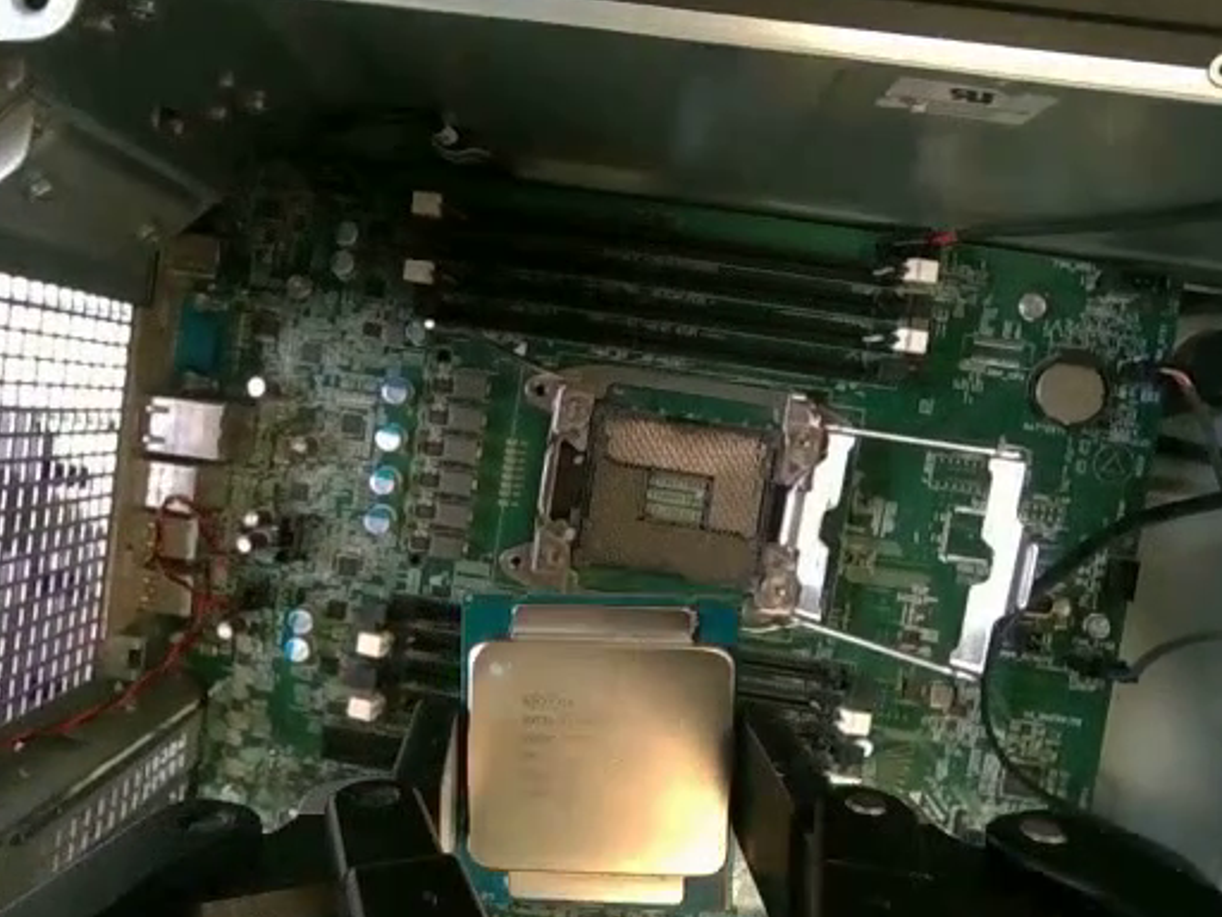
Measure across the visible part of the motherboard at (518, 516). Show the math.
Real size ≈ 25.2 cm
Edges: (137, 462), (1023, 589)
Size in the image = √((1023 − 137)² + (589 − 462)²) = 895 px
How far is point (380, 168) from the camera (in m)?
0.30
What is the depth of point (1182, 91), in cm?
14.2
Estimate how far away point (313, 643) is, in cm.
31.1
